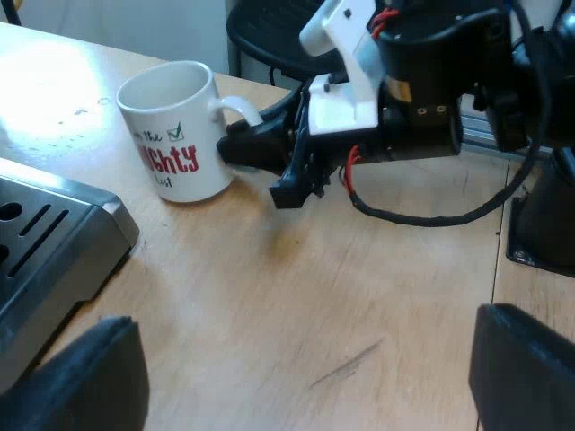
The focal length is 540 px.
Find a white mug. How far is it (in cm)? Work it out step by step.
Location: (171, 135)
Endpoints: (167, 63), (224, 189)
Size in pixels = √((224 - 167)² + (189 - 63)²) = 138 px
Physical size ≈ 11.8 cm
Distance = focal length · physical size / size in pixels = 540 · 11.8 / 138 = 46.2 cm
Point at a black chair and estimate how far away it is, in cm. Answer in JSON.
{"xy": [269, 36], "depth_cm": 113.1}
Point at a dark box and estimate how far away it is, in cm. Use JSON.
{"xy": [548, 224], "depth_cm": 43.7}
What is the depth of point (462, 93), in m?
0.335
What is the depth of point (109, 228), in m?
0.414
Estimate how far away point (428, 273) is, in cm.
45.6
